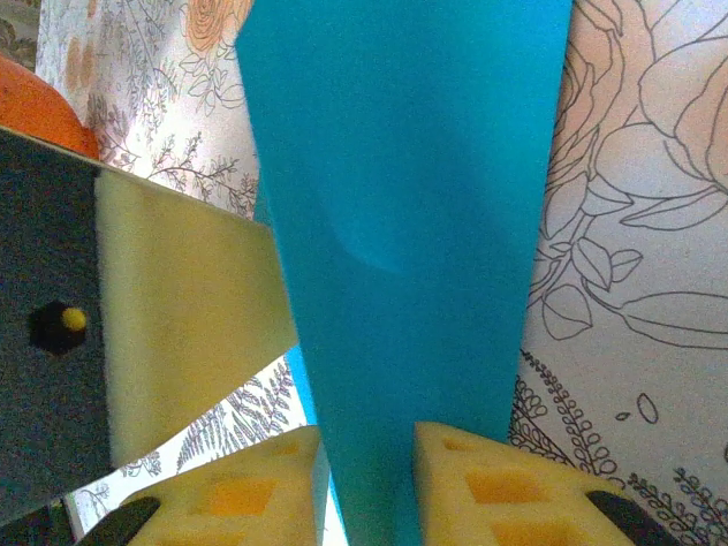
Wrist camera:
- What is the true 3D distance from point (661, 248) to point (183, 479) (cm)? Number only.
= 8.1
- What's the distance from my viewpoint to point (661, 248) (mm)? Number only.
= 68
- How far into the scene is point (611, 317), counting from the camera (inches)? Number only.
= 2.9
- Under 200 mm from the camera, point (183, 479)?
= yes
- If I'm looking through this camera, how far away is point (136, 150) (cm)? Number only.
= 22.9
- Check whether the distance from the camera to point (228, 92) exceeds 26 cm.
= no
